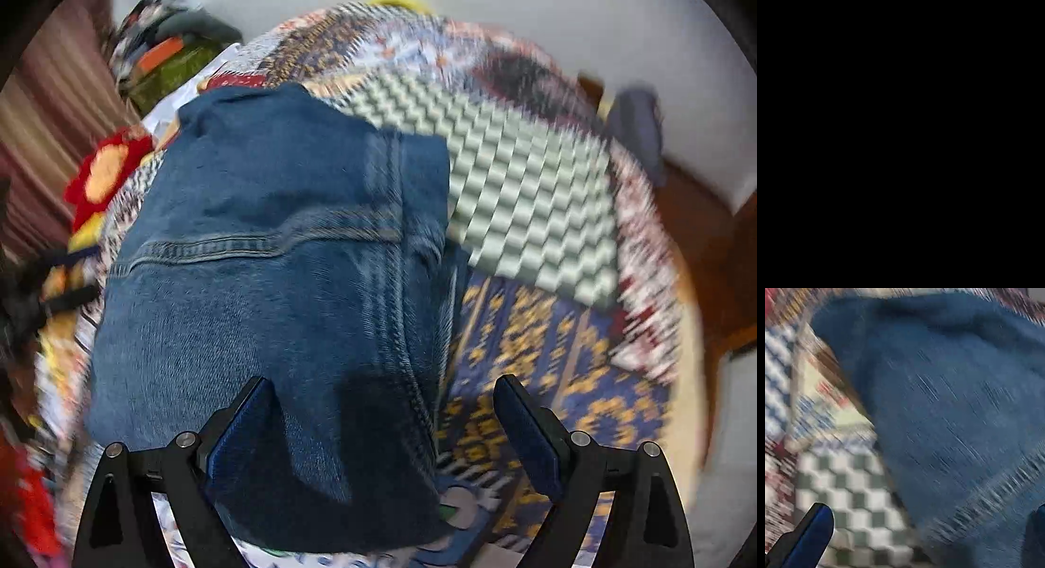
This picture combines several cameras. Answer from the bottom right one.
depth from camera for pixel [949, 477]
Answer: 13.7cm
Find the difference in distance from the camera, pixel [794, 354] versus pixel [928, 465].
Answer: 9.9cm
How much distance separates the camera from pixel [966, 393]?
Answer: 14.5cm
What's the distance between pixel [928, 465] and pixel [930, 307]?
Answer: 9.9cm
Would pixel [947, 400] be more than 9cm from the camera in this shot? Write 1 for yes and 0 for no.
Answer: 1
